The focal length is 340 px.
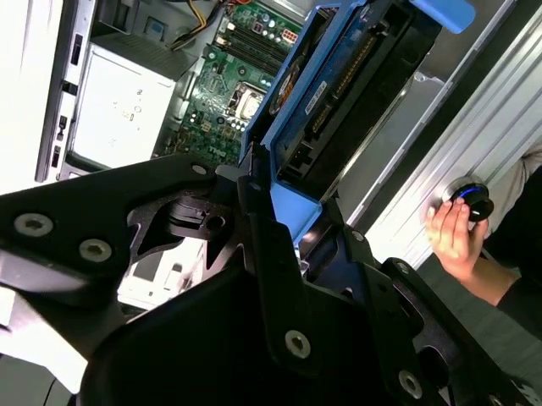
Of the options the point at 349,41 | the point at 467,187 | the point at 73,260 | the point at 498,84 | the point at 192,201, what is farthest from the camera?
the point at 467,187

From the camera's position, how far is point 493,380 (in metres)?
0.09

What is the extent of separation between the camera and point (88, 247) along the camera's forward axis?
6.6cm

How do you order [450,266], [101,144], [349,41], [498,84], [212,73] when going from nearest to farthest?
[349,41] → [101,144] → [212,73] → [498,84] → [450,266]

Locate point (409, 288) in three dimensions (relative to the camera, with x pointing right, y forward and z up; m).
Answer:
(0.047, 0.111, -0.029)

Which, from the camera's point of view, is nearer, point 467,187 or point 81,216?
point 81,216

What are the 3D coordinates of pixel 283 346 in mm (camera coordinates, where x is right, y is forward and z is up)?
(3, 63, -28)

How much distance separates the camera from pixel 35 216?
0.215ft

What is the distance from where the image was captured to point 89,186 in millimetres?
79

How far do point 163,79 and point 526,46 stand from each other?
487 millimetres

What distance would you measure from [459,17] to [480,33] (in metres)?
0.25

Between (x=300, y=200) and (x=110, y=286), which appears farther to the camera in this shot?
(x=300, y=200)

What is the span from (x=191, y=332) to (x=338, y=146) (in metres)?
0.09

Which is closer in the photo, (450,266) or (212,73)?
(212,73)

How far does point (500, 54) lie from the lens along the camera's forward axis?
29.9 cm

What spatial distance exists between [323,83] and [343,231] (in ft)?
0.19

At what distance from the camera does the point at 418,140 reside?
13.49 inches

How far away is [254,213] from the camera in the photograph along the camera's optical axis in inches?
3.84

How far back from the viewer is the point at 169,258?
614 millimetres

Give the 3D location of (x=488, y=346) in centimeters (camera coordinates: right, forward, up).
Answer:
(138.2, 209.5, -92.0)

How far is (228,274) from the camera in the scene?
8.2 centimetres

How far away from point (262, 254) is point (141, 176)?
1.56 inches

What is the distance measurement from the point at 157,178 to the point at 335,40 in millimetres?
93
